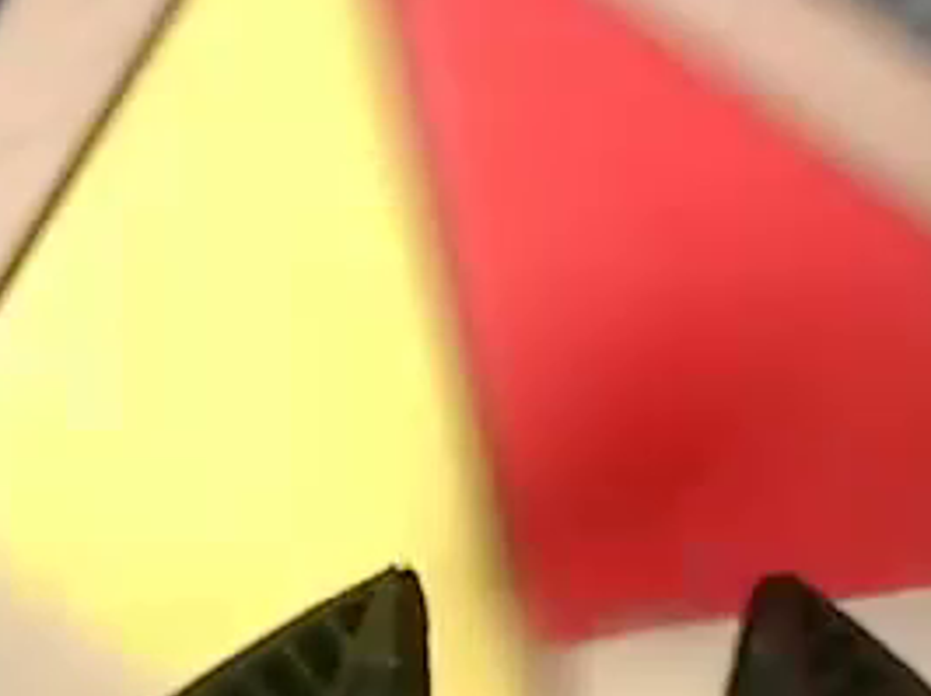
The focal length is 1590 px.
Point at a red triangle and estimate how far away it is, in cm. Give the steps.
Position in the image: (743, 372)
Edge pixels: (535, 615), (846, 175)
Size in pixels = √((846 − 535)² + (615 − 175)²) = 539 px
Real size ≈ 5.0 cm
Depth = focal length × real size ÷ size in pixels = 1590 × 5.0 ÷ 539 = 14.7 cm
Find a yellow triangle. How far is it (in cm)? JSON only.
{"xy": [201, 424], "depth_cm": 14.3}
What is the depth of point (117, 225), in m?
0.138
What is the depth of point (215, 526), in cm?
14.6
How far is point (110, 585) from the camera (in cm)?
14.8
